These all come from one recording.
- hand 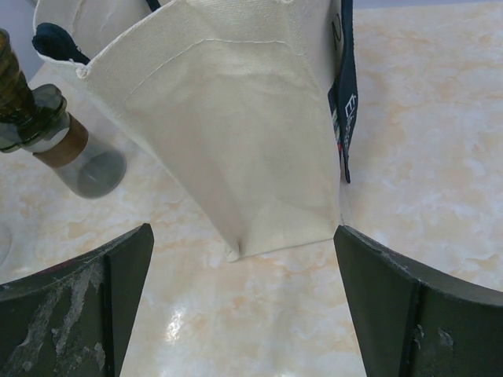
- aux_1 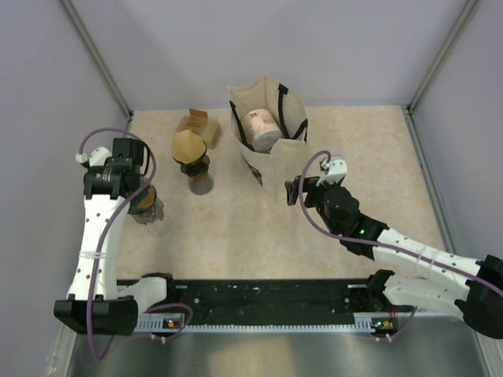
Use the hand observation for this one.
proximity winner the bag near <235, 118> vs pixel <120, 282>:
Pixel <120, 282>
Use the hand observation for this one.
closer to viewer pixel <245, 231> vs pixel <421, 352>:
Pixel <421, 352>
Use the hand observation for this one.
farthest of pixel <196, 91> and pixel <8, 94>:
Pixel <8, 94>
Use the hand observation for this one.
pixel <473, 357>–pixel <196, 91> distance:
19.1cm
